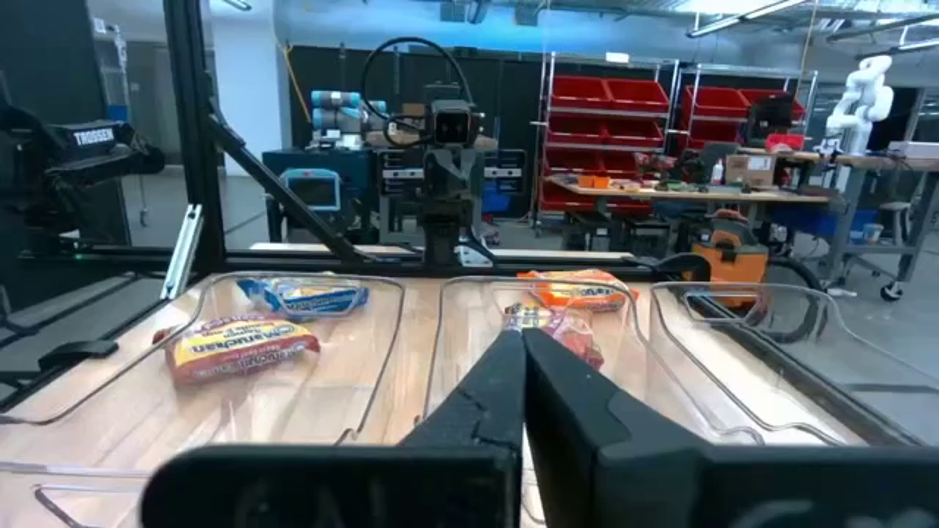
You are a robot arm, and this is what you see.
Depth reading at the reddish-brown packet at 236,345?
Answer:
44.6 cm.
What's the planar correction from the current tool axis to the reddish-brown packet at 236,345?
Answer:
Left 23.3 cm, down 17.1 cm.
